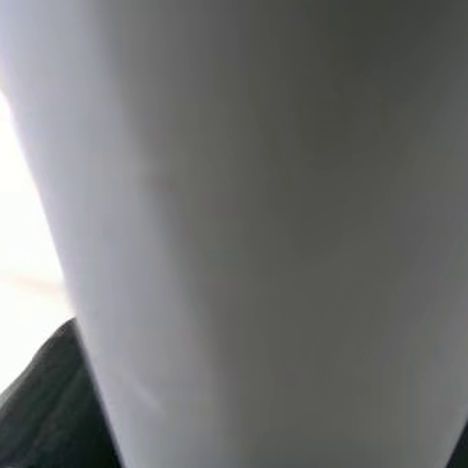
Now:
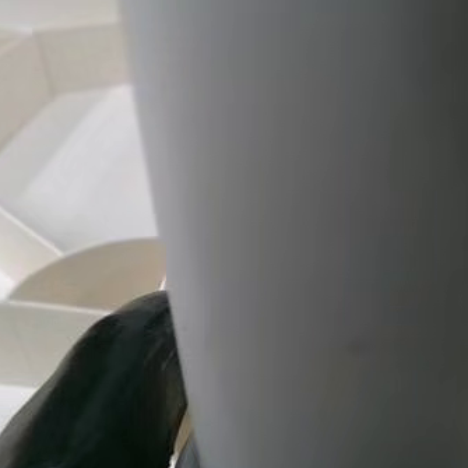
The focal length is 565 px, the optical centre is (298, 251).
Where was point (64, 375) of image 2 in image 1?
on the gripper
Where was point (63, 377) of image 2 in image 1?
on the gripper
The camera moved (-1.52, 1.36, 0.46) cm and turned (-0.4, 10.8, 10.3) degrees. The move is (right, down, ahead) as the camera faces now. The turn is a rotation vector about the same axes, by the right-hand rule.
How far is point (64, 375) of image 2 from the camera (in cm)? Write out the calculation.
Same point in image 1: it moves with the camera, so can't triangulate
Estimated depth ~ 6.5 cm
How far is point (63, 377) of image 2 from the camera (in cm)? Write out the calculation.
Same point in image 1: it moves with the camera, so can't triangulate
Estimated depth ~ 6.5 cm
